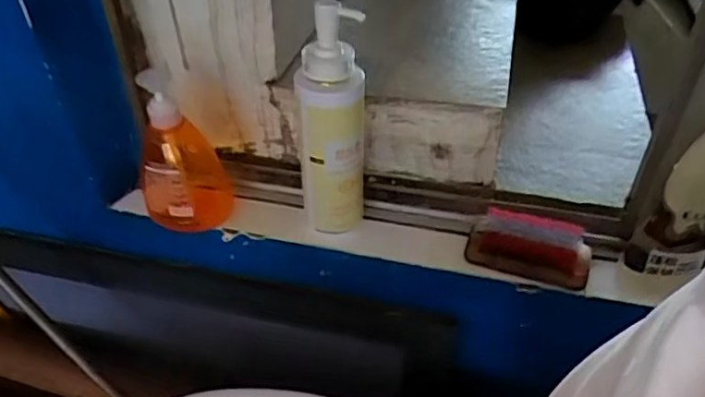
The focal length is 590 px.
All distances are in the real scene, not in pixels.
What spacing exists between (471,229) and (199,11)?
363mm

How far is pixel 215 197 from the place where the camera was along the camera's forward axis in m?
0.654

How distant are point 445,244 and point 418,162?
0.355ft

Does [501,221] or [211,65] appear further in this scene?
[211,65]

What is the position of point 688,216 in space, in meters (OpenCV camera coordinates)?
(0.278, 0.015, 0.494)

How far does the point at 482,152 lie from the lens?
2.095ft

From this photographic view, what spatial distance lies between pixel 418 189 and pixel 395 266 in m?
0.110

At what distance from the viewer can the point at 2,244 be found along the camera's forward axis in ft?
2.406

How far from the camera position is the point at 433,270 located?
58.1cm

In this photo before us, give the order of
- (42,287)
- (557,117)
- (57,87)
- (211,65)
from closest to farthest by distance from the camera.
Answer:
(57,87)
(211,65)
(42,287)
(557,117)

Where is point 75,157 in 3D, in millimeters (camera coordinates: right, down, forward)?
(-302, -45, 627)

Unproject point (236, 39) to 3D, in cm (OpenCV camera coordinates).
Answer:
(-12.4, -17.0, 62.2)

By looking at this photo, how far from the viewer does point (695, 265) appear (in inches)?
20.60

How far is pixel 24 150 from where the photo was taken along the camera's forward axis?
0.646 m

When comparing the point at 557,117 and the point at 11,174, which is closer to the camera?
the point at 11,174

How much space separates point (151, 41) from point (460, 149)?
0.362 m

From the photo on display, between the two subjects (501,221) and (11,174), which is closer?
(501,221)

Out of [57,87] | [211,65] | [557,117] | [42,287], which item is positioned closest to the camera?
[57,87]

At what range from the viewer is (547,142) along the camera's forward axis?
95.8cm

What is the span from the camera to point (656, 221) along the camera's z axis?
507mm

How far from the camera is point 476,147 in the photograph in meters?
0.635

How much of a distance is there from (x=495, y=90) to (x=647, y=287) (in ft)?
0.791

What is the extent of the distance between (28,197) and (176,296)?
0.219 metres
